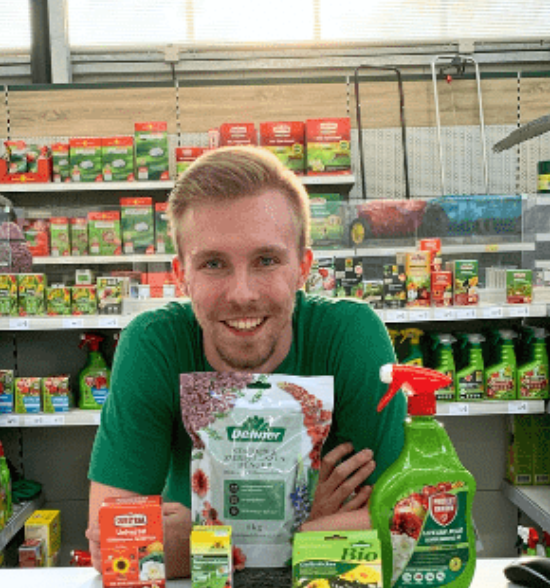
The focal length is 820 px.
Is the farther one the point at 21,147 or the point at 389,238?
the point at 21,147

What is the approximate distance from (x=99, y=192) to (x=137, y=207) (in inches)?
30.9

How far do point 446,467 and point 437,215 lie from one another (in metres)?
3.83

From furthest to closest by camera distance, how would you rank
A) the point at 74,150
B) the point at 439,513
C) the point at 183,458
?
1. the point at 74,150
2. the point at 183,458
3. the point at 439,513

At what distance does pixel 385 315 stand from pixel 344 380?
269cm

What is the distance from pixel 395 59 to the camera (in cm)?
795

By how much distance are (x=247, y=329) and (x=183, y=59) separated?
709 centimetres

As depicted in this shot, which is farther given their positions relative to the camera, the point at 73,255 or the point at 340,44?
the point at 340,44

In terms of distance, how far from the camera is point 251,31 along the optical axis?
8.03 meters

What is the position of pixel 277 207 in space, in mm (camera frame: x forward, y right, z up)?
(1404, 5, 150)

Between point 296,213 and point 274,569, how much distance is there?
0.60 meters

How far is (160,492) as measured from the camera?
5.14 ft

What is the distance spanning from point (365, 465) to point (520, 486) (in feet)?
11.3

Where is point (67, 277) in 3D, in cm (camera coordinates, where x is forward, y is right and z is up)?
(568, -144, 12)

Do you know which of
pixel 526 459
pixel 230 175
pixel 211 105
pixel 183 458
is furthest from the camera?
pixel 211 105

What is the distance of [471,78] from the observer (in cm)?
721

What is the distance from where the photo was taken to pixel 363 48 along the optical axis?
8.03m

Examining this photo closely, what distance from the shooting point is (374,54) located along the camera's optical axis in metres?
8.03

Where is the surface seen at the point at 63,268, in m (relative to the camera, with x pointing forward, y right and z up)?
(5.66, -1.46, 0.18)

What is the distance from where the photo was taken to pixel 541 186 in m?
5.34

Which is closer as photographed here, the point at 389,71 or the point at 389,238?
the point at 389,238

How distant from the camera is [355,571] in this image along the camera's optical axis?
3.51 feet

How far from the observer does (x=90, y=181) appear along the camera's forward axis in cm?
546
